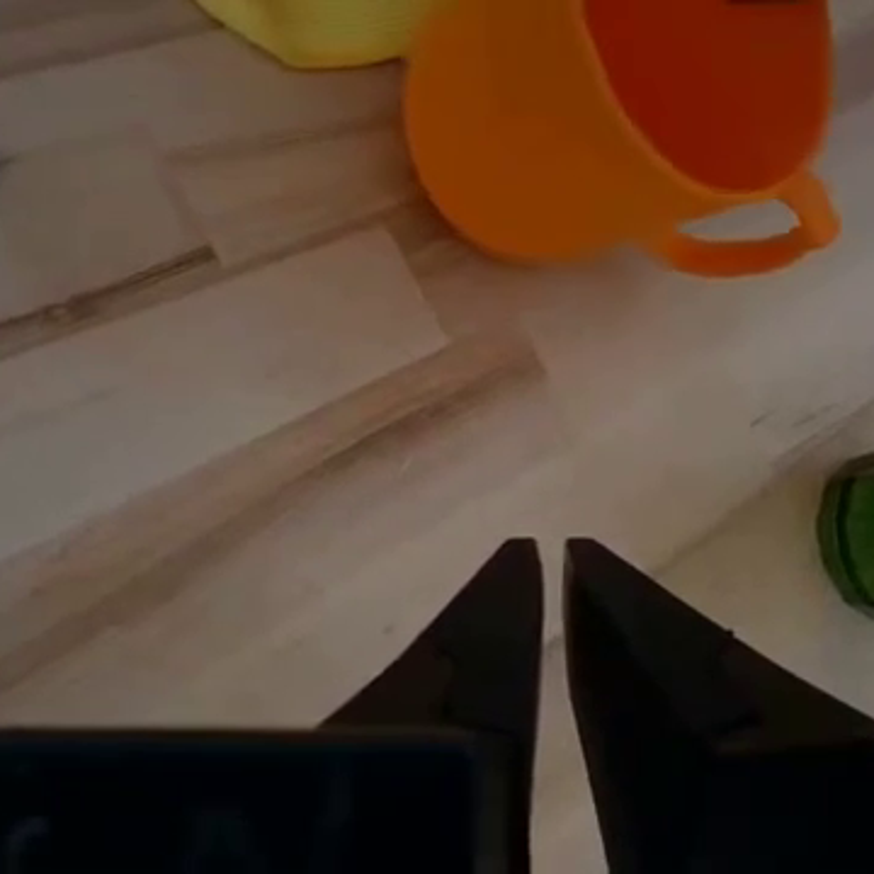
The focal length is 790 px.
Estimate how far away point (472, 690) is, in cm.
6.4
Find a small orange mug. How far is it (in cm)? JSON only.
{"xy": [588, 166], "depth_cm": 17.6}
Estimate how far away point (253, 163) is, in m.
0.226
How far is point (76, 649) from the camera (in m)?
0.187
